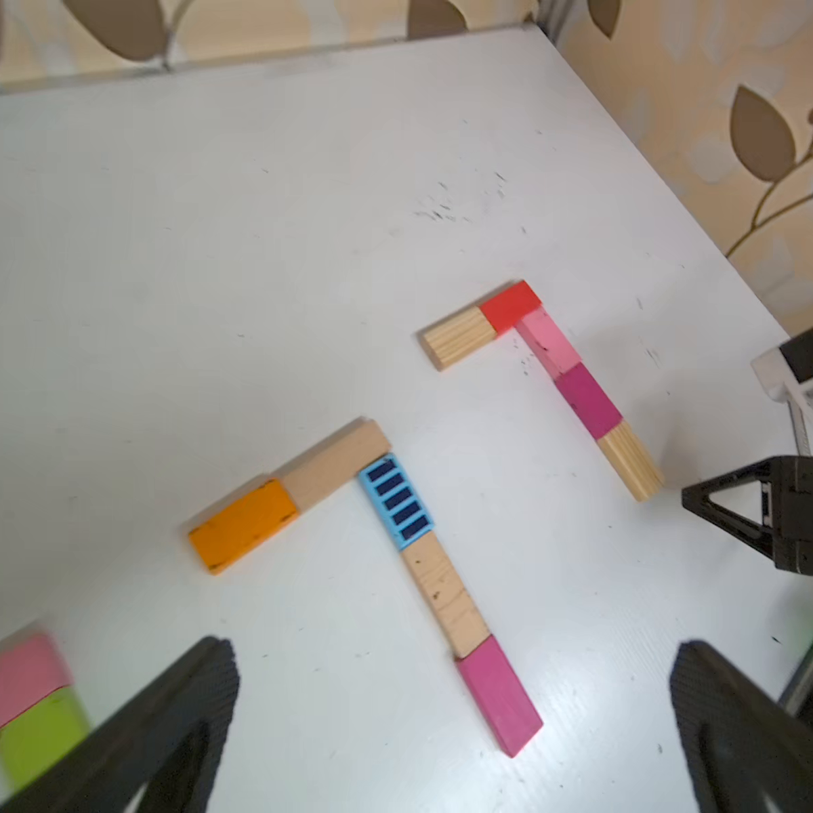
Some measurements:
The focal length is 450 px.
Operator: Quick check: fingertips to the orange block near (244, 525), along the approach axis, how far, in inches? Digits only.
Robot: 6.0
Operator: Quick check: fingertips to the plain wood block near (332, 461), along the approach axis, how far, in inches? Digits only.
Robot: 7.7
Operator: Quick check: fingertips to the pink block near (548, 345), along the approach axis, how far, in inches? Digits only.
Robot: 12.6
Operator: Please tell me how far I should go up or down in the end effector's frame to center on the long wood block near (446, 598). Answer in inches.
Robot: down: 6.0
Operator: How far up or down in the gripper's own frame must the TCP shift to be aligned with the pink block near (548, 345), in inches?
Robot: down: 2.0
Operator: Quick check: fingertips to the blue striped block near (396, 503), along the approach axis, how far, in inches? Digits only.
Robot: 7.3
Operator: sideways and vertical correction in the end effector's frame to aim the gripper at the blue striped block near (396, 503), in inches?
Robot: left: 1.6 and down: 4.3
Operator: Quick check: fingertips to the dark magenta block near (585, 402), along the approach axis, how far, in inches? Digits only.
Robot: 11.4
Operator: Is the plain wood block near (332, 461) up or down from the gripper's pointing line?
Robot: down
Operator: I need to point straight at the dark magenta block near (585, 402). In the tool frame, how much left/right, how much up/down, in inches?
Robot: right: 4.4 and down: 3.4
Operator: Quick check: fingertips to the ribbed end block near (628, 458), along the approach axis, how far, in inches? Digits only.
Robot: 10.3
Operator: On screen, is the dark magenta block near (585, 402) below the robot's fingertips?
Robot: no
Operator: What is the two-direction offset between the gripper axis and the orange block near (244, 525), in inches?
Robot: left: 5.1 and down: 3.9
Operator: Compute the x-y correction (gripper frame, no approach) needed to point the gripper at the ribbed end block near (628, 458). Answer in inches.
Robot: right: 5.7 and down: 4.9
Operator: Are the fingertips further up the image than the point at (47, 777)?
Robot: yes
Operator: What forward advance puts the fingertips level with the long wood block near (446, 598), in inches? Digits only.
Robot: 5.8
